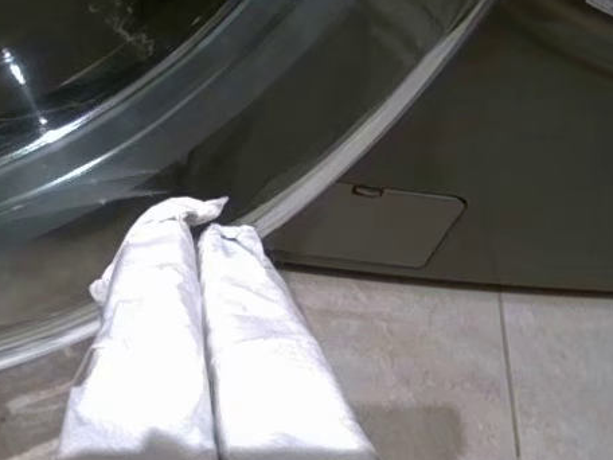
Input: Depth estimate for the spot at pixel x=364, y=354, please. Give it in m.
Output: 0.825m.
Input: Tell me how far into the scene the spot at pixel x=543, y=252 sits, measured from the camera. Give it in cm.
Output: 82.5cm.
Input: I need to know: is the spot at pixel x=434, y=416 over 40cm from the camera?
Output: Yes.
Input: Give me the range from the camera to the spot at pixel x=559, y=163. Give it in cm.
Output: 72.1cm.
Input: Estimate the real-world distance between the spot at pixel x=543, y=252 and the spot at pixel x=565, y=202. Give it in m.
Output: 0.073m.
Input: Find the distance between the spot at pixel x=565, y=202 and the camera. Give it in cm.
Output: 76.4cm.
